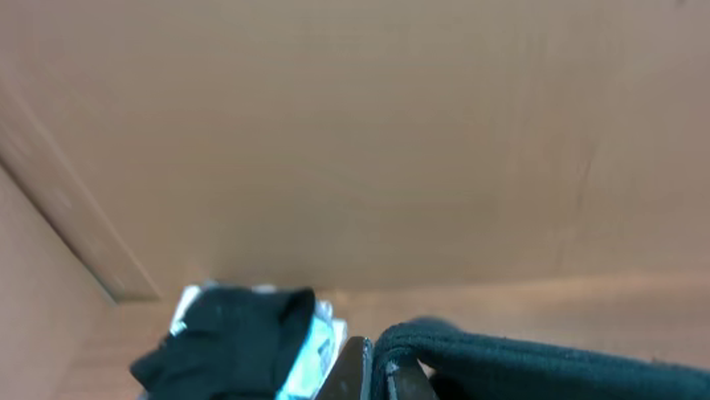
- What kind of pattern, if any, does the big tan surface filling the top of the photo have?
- Mostly plain, with faint streaks
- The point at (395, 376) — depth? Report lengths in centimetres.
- 7.3 centimeters.
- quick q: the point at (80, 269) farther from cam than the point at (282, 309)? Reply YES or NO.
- YES.
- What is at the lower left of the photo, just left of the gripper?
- It is a bundle of dark cloth with something white and light blue beside it.
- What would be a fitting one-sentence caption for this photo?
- A blurry wrist-camera view of dark fabric lying against a plain tan surface.
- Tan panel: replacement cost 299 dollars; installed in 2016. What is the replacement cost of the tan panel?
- 299 dollars
